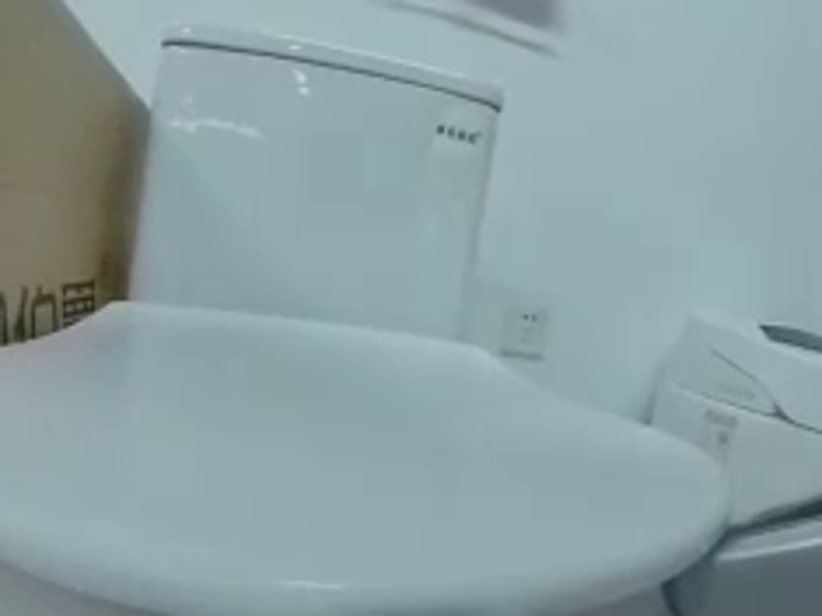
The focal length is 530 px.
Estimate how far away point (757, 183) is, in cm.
93.6
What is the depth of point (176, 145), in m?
0.459
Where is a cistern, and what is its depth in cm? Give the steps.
Location: (323, 180)
Endpoints: (147, 162), (484, 202)
Apparent span = √((484 - 147)² + (202 - 162)²) = 339 px
Actual span ≈ 33.8 cm
Distance = focal length × actual span / apparent span = 530 × 33.8 / 339 = 52.8 cm
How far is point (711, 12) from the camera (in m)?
0.845
